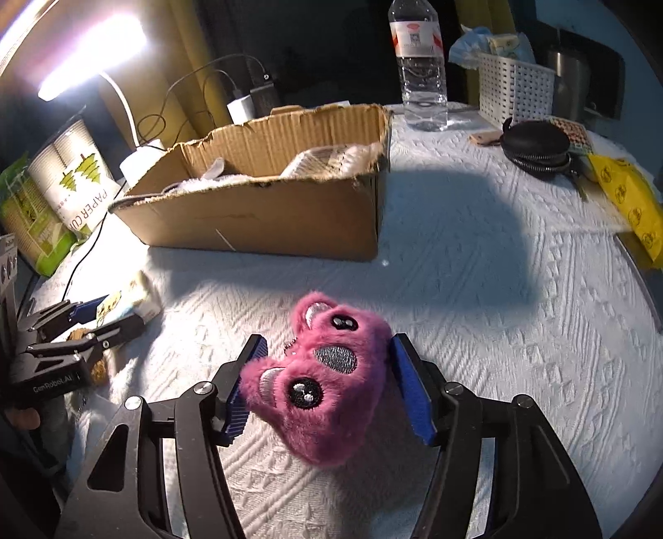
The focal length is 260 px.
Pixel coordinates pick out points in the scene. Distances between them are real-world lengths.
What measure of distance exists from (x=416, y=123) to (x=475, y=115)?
133 millimetres

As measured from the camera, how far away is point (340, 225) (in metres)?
0.141

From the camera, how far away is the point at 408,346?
0.102 m

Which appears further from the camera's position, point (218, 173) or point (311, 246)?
point (218, 173)

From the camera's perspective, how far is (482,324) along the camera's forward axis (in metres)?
0.121

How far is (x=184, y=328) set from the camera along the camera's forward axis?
0.162 m

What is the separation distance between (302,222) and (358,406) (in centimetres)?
10.2

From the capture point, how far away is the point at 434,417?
6.5 centimetres

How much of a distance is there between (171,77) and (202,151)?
38.0 centimetres

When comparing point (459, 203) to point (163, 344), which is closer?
point (163, 344)

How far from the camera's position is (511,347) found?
0.353ft

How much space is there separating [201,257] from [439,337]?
0.197 meters

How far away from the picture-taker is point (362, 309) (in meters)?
0.146

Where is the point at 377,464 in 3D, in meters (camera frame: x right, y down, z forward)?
(0.022, 0.089, 0.090)

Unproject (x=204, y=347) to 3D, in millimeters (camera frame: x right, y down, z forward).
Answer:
(-81, 51, 149)

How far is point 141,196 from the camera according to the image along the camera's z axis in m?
0.171

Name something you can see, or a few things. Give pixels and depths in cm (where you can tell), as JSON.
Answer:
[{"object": "black round case", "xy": [535, 143]}, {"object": "pink furry plush", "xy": [327, 373], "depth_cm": 8.4}]

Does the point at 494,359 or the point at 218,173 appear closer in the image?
the point at 494,359
